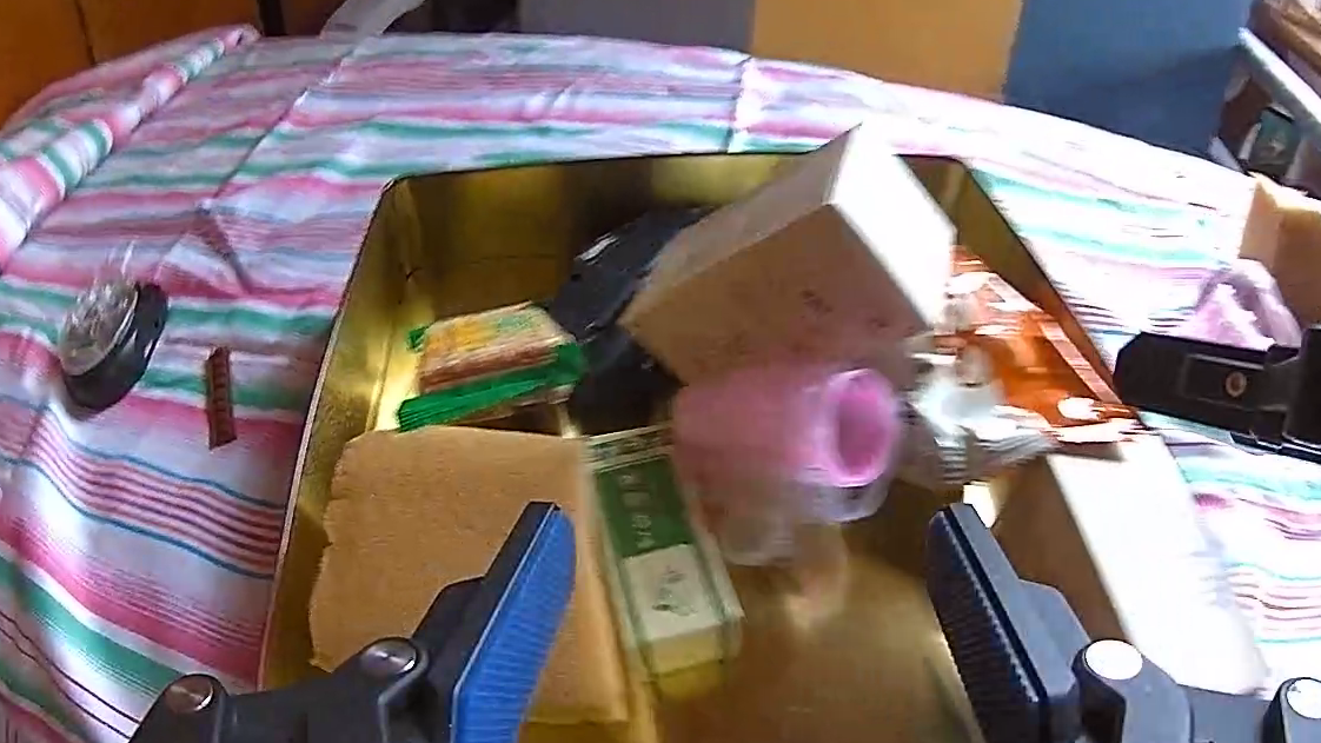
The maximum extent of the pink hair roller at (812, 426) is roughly 70 mm.
